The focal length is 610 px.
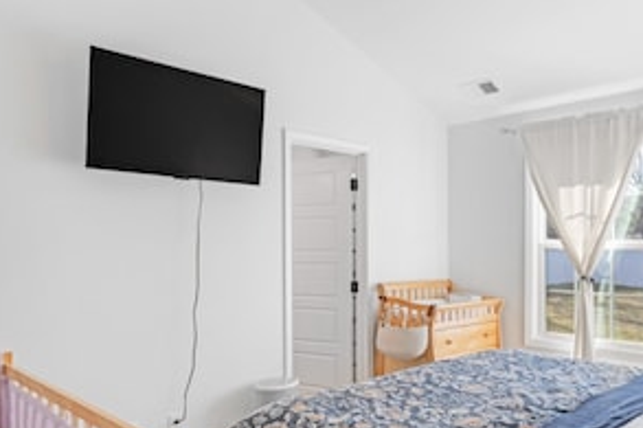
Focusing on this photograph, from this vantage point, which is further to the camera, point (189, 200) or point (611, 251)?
point (611, 251)

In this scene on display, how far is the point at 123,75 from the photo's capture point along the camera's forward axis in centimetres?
312

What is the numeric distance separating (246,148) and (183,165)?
1.44 ft

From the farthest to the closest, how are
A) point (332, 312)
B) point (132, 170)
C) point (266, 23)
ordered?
point (332, 312), point (266, 23), point (132, 170)

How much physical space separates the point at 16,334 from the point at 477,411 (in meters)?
2.08

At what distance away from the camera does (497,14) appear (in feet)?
12.1

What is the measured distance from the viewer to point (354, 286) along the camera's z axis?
4579 mm

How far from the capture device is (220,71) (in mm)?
3695

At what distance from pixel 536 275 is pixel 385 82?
188cm

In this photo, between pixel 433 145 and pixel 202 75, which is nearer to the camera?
pixel 202 75

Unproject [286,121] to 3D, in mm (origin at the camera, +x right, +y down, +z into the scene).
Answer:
(-212, -587, 4044)

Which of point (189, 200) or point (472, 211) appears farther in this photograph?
point (472, 211)

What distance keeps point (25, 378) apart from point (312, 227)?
3053 mm

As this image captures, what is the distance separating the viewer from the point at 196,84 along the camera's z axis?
3391mm

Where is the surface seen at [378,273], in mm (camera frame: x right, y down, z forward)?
(446, 456, 4580)

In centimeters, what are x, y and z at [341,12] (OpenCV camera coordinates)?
(15, -132, 412)

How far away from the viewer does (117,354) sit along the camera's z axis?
3.19 meters

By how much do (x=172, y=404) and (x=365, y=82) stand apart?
2588mm

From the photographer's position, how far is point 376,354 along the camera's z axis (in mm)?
4415

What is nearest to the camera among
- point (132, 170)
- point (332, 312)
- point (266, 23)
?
point (132, 170)

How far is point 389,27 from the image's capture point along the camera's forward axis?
4128mm

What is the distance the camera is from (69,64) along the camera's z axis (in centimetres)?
312

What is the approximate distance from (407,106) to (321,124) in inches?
36.9
